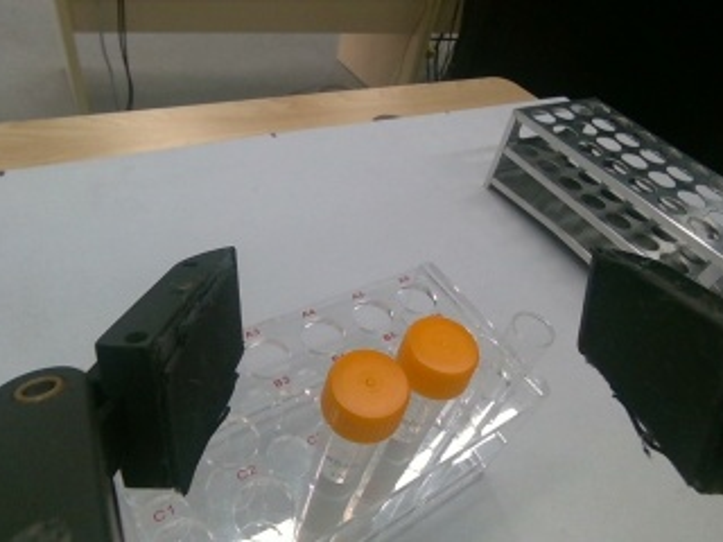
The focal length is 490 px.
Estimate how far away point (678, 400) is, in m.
0.08
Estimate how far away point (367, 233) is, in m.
0.35
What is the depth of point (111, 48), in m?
1.55
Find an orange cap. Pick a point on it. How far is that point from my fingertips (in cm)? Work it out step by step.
Where the fingertips would meet: pixel (405, 279), depth ≈ 11.2 cm
Orange cap: pixel (367, 382), depth ≈ 11.8 cm
Ahead = object depth − fingertip depth = 11.8 − 11.2 = 0.6 cm
Right of the fingertips ≈ -0.8 cm
Down from the fingertips ≈ 2.5 cm
Distance = √(ahead² + right² + down²) = √(0.6² + (-0.8)² + 2.5²) = 2.7 cm
